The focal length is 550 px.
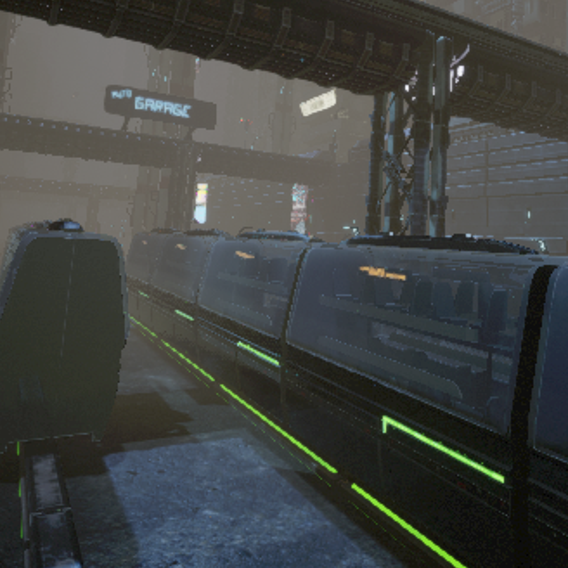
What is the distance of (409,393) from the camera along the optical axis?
35.7 feet

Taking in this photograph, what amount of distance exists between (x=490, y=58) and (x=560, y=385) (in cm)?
1283

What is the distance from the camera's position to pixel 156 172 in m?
62.9

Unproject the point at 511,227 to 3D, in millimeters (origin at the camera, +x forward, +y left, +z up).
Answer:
(30302, -13080, 3214)

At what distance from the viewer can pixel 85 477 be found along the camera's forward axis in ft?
50.9

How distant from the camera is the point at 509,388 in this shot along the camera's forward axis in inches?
338

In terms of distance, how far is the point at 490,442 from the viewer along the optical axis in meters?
8.95

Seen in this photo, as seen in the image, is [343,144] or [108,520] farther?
[343,144]

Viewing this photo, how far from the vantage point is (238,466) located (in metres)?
16.2

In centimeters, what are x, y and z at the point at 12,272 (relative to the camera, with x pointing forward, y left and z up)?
(1923, 848, 58)

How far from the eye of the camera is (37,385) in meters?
14.5

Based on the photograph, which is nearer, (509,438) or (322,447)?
(509,438)

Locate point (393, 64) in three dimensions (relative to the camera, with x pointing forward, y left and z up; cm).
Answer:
(1590, -337, 674)

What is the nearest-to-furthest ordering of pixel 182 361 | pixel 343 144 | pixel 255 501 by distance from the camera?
pixel 255 501 < pixel 182 361 < pixel 343 144

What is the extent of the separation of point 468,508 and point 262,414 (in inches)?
432

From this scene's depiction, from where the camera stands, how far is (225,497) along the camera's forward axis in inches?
568

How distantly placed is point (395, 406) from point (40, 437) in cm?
853

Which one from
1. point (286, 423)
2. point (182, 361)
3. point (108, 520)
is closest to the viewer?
point (108, 520)

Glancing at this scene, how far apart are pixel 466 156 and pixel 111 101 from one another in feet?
80.1

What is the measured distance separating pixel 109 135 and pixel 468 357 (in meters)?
34.9

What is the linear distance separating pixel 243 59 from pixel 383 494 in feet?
38.8

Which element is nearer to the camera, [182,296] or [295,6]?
[295,6]

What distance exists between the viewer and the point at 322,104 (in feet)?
244
